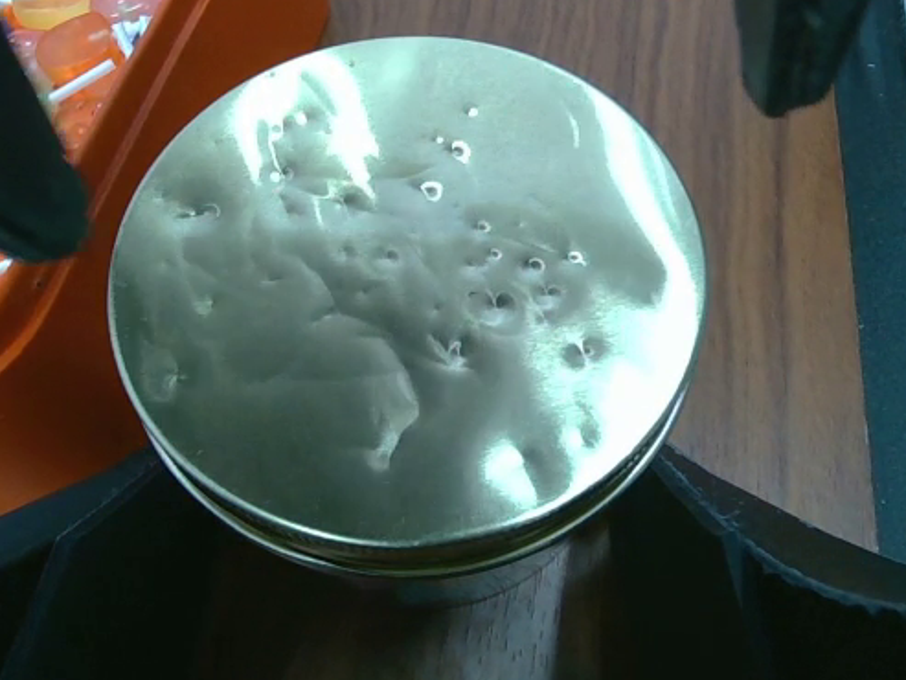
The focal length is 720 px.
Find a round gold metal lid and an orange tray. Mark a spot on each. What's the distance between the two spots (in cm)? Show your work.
Round gold metal lid: pixel (408, 269), depth: about 9.7 cm
Orange tray: pixel (13, 407), depth: about 11.3 cm
Offset in the image plane: about 6.7 cm
Depth offset = 11.3 - 9.7 = 1.6 cm
Total distance = sqrt(offset in the image plane^2 + depth offset^2) = sqrt(6.7^2 + 1.6^2) = 6.9 cm
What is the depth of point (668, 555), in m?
0.107
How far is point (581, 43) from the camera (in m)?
0.220
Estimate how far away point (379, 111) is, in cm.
11.0
